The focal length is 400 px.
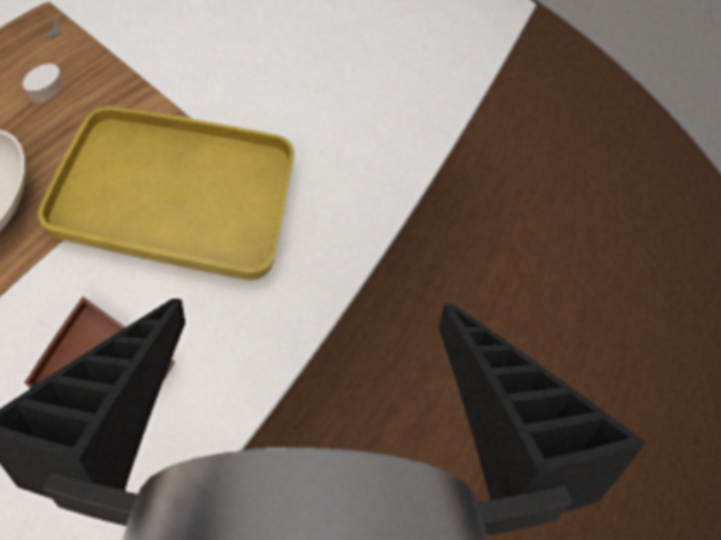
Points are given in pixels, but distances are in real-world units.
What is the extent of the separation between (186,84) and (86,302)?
28.2 centimetres

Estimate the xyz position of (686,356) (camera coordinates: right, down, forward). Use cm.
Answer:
(201.0, 55.3, 187.1)

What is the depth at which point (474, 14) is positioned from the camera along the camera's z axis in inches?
26.75

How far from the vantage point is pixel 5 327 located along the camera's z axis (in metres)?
0.251

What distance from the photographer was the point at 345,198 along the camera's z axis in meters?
0.405

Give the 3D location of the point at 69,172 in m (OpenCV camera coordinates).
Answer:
(-0.288, -0.095, 0.316)

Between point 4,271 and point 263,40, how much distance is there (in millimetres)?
429

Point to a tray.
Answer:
(173,191)

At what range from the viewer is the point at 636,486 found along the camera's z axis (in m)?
1.445

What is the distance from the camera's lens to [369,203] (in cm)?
41.1

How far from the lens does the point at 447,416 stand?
1317 mm

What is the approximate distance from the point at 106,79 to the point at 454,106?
0.460m

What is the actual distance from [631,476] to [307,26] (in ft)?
7.066

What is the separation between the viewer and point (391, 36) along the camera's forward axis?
21.72 inches

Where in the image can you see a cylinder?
(43, 82)

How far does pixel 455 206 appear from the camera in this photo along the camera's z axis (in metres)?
1.680
